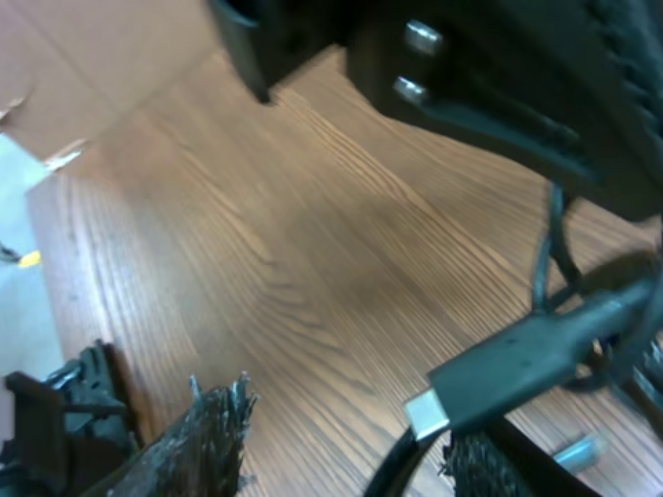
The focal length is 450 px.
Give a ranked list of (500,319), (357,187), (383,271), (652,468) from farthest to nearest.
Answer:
(357,187) → (383,271) → (500,319) → (652,468)

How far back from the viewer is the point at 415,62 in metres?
0.104

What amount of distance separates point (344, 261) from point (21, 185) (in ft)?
8.752

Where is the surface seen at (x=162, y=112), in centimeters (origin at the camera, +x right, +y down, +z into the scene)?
(-27.4, -22.1, 73.6)

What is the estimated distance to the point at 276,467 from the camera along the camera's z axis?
38.0 centimetres

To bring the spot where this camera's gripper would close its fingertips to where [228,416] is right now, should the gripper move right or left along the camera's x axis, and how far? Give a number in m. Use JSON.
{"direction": "left", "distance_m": 0.023}

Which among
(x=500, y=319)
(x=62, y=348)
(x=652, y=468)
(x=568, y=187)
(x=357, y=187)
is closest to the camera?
(x=568, y=187)

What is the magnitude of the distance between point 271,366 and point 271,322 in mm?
46

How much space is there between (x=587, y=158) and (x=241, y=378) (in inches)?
15.58

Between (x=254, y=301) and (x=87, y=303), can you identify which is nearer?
(x=254, y=301)

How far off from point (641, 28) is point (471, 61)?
0.034 metres

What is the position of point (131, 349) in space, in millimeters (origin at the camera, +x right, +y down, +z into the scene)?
(-219, 112, 501)

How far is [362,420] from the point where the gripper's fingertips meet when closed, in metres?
0.301

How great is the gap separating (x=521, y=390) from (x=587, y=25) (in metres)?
0.065

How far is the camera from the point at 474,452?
0.077m

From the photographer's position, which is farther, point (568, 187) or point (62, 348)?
point (62, 348)

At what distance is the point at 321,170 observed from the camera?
541 mm

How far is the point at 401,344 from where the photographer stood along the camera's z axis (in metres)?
0.395

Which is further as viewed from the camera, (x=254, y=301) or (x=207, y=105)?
(x=207, y=105)

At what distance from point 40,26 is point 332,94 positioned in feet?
1.399

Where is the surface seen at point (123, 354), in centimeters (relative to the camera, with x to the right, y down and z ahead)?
(-22.9, 11.7, 50.3)

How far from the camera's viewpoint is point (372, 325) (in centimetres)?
41.4

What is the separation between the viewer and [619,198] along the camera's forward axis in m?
0.095

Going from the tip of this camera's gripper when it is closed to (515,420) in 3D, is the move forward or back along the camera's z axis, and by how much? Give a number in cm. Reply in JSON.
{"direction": "forward", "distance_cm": 23.8}

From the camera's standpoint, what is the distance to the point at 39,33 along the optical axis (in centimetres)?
64.8

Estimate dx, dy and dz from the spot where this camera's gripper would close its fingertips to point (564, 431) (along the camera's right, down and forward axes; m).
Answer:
(0.166, 0.099, 0.223)

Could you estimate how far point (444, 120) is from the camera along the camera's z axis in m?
0.115
